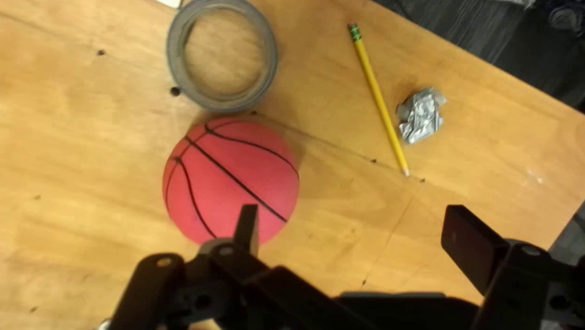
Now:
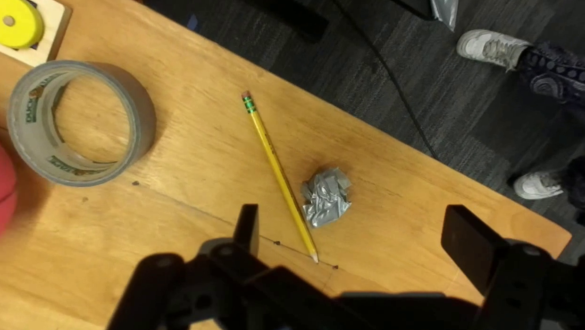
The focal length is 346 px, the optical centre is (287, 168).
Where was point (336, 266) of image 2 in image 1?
[423, 180]
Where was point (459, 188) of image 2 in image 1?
[533, 103]
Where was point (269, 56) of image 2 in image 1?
hidden
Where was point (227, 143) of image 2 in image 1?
[334, 71]
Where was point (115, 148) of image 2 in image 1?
[236, 81]
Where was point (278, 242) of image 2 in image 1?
[374, 160]
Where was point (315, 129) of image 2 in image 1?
[411, 53]
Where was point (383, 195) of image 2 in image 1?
[467, 112]
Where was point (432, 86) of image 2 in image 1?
[451, 28]
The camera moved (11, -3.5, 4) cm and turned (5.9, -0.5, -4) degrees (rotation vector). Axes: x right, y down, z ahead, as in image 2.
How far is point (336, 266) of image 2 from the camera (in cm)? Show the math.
Match in image 1: (423, 180)
Lens distortion: small
Without the rotation = (423, 180) rotated by (-5.9, 0.5, 4) degrees = (425, 226)
Parallax in x = 425 − 336 = 89 px
Pixels from centre = 425 − 287 = 138 px
Depth = (focal length × move right − pixels from centre × move ahead) / parallax = (346 × 11 − 138 × 4) / 89 = (3806 − 552) / 89 = 3254 / 89 = 36.6 cm
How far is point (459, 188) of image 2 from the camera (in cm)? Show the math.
Match in image 1: (533, 103)
Lens distortion: small
Without the rotation = (533, 103) rotated by (-5.9, 0.5, 4) degrees = (537, 156)
Parallax in x = 537 − 459 = 78 px
Pixels from centre = 537 − 287 = 250 px
Depth = (focal length × move right − pixels from centre × move ahead) / parallax = (346 × 11 − 250 × 4) / 78 = (3806 − 1000) / 78 = 2806 / 78 = 36.0 cm
